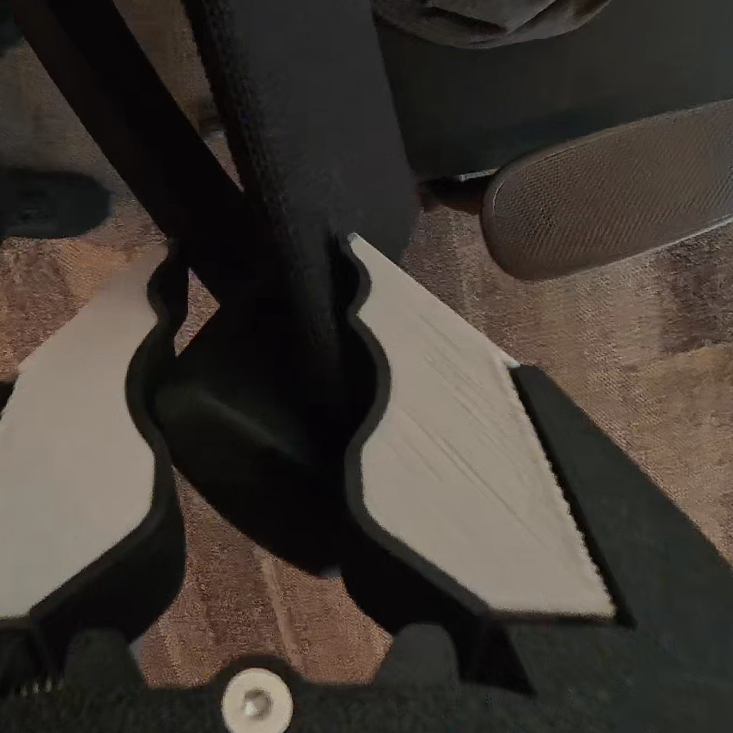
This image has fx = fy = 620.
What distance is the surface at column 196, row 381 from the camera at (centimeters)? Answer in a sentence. The camera is separated from the surface at column 196, row 381 by 10.2 centimeters.
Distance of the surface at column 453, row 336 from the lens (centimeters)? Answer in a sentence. From the lens, the surface at column 453, row 336 is about 10.6 centimeters away.
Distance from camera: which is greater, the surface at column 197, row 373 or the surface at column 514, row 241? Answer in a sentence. As for the surface at column 197, row 373 and the surface at column 514, row 241, the farther away is the surface at column 514, row 241.
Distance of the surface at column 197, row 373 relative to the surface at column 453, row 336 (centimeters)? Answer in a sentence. The actual distance between the surface at column 453, row 336 and the surface at column 197, row 373 is close to 4.4 centimeters.
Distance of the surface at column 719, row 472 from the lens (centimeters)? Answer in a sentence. The estimated depth of the surface at column 719, row 472 from the camera is 137.4 centimeters.
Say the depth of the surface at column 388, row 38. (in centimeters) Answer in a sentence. The depth of the surface at column 388, row 38 is 55.0 centimeters.
